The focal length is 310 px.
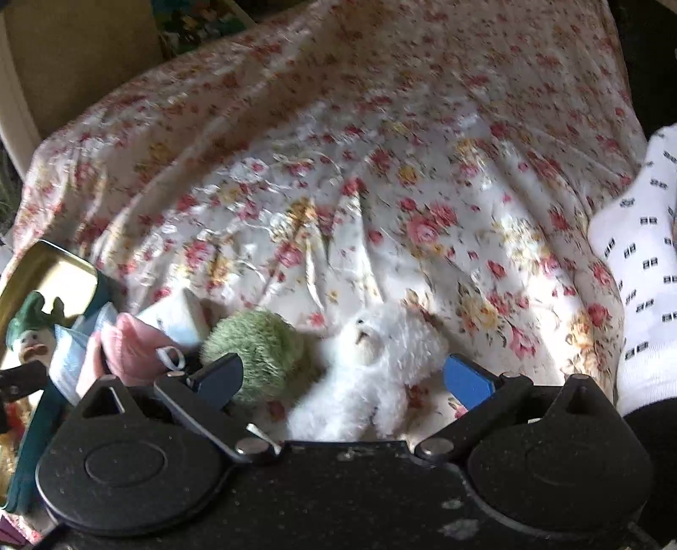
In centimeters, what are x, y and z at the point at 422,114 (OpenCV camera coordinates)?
(9.7, -21.1, 35.6)

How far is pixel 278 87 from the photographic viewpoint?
36.6 cm

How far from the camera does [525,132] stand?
338mm

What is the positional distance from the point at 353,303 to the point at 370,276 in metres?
0.024

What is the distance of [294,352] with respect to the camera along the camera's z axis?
0.606 feet

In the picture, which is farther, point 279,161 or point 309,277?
point 279,161

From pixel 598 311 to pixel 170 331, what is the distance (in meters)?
0.333

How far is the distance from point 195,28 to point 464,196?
749 millimetres

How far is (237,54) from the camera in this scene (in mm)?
424

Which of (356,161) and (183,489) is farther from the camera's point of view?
(356,161)

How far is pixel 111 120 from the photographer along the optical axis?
29.0cm

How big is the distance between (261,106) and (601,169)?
0.469 metres

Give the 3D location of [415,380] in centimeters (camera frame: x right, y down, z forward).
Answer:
(3.8, 5.6, 16.8)

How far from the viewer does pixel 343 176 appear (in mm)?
290

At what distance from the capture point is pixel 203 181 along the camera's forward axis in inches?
12.12

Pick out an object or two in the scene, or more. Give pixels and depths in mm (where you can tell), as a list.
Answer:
- green ball (258, 351): 172 mm
- white plush (372, 364): 164 mm
- white patterned sock (639, 254)

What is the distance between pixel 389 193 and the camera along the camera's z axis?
27.5cm

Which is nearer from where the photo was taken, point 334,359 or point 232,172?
point 334,359
